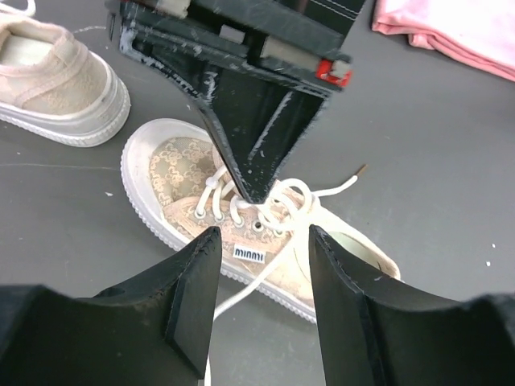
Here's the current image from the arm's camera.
**If you want to line up with the small white side label at [242, 252], is it a left or a right move?**
left

**How long is a straight line from the fingertips to the shoe at [178, 182]?**
about 5.1 inches

**depth from camera for the small white side label at [242, 252]**
about 8.9 inches

